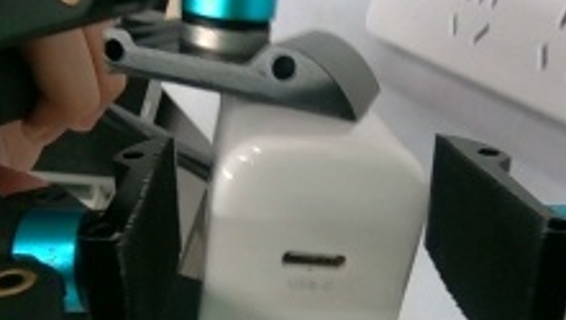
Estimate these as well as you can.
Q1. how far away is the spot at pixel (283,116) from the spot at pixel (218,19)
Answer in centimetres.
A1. Looks like 1.6 centimetres.

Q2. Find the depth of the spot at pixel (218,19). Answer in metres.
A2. It's about 0.074 metres away.

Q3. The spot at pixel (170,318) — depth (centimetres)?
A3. It's about 10.8 centimetres away.

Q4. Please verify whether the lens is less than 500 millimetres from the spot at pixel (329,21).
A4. yes

